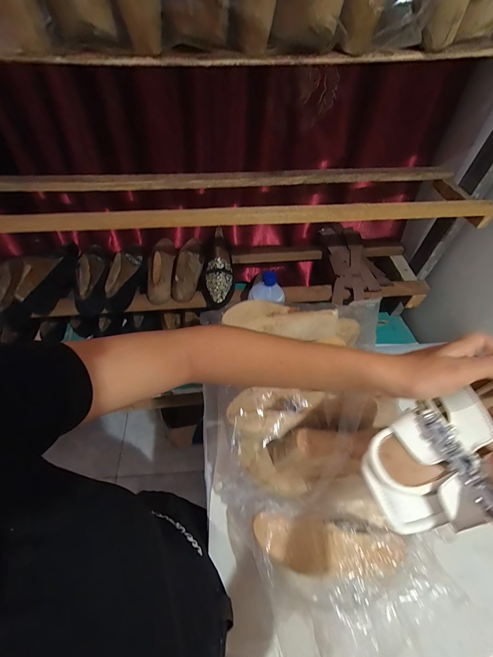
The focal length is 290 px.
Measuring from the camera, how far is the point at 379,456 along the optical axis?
0.868 ft

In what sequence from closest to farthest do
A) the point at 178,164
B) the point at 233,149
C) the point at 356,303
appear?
the point at 356,303, the point at 233,149, the point at 178,164

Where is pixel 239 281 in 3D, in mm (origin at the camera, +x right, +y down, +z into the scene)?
(-24, -167, 1034)

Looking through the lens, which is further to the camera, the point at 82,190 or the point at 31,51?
the point at 82,190

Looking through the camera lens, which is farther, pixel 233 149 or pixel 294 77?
pixel 233 149

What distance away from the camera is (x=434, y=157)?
858 mm

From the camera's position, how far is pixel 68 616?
0.157 meters

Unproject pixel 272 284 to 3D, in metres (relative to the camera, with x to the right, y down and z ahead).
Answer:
(0.058, -0.099, 0.658)

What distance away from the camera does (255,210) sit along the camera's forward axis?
55.7cm

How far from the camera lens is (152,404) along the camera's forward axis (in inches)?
46.37

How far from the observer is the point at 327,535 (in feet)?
1.313

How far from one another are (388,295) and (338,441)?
1.868 feet

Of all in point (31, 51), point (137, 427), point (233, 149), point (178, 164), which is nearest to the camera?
point (31, 51)

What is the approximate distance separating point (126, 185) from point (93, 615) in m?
0.688

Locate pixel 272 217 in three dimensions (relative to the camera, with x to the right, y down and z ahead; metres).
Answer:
(0.049, -0.211, 0.555)

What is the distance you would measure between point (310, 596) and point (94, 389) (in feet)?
1.488

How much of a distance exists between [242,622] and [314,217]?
0.670m

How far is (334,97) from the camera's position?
657mm

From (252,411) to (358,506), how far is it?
21.1 cm

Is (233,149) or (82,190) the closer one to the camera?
(82,190)

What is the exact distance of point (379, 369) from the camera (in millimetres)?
257

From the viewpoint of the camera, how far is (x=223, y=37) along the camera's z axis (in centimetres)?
35.6

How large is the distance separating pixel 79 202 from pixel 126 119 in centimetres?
21.7
